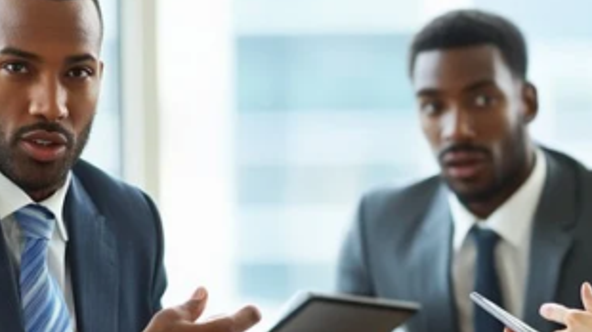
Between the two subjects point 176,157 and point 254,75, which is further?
point 254,75

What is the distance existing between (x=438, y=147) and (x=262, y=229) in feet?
8.00

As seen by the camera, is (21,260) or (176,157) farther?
(176,157)

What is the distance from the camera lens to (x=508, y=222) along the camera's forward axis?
181 inches

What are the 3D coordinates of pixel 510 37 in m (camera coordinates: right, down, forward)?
(0.68, -0.41, 5.13)

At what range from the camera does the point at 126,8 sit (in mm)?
5851

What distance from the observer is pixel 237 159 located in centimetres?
654

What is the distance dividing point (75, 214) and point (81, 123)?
18 centimetres

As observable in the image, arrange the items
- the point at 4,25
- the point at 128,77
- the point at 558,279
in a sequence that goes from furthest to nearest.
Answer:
1. the point at 128,77
2. the point at 558,279
3. the point at 4,25

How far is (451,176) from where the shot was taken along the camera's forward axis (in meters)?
4.81

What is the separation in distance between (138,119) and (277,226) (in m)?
1.57

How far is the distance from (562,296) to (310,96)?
4.46m

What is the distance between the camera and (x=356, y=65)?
857 cm

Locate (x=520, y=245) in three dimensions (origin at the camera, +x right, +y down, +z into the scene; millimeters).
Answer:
(632, 223, 4545)

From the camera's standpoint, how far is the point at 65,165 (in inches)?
124

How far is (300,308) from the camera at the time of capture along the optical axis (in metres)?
3.23

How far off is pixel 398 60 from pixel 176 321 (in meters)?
5.42

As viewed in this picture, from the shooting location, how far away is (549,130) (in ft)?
22.5

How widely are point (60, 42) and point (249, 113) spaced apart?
4.94 metres

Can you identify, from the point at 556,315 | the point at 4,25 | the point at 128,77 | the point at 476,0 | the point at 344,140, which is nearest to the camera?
the point at 556,315

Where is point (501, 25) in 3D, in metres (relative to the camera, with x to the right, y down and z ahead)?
(0.65, -0.45, 5.14)

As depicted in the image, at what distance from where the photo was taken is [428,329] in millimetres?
4599

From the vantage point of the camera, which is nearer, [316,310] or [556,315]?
[556,315]
